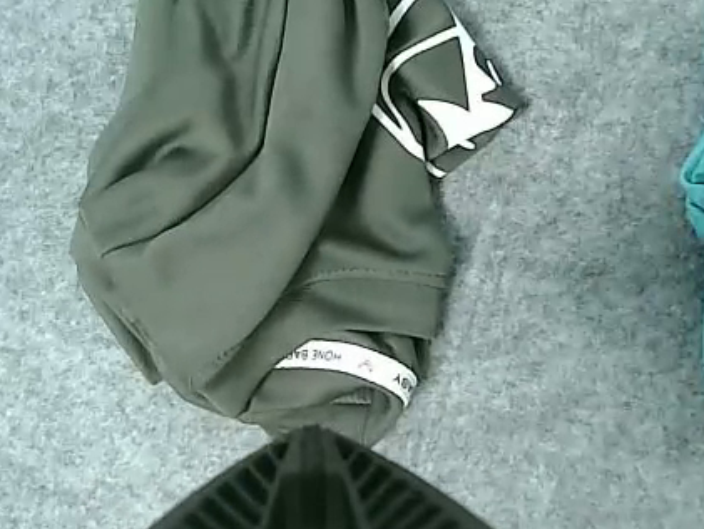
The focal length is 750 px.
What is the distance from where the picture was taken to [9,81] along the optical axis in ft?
1.004

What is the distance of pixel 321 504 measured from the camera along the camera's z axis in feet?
0.392

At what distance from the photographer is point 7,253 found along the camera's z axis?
0.301m

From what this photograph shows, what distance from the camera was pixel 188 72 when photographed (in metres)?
0.247

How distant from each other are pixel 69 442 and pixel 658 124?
24.6 centimetres

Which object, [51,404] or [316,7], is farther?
[51,404]

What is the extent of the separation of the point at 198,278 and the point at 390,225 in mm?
66

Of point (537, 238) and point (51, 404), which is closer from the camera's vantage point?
point (537, 238)

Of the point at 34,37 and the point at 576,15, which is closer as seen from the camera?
the point at 576,15

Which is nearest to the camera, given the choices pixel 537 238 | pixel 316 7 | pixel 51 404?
pixel 316 7

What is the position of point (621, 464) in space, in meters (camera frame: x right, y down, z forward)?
(0.093, 0.069, 0.255)

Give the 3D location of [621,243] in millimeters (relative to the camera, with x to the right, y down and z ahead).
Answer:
(93, -7, 261)

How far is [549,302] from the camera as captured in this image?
0.264 m

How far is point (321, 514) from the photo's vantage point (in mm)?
119

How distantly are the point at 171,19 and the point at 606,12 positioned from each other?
14.8 cm

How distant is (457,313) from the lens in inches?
10.58

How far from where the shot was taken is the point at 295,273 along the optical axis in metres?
0.256

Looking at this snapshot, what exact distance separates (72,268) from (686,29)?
0.785 ft

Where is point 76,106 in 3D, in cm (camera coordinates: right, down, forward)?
(-10.7, -6.1, 30.1)

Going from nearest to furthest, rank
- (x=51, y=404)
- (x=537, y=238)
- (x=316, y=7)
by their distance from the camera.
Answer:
(x=316, y=7) → (x=537, y=238) → (x=51, y=404)

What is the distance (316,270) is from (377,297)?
2.2cm

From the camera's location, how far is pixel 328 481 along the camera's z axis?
119 mm

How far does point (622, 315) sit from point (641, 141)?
6.0cm
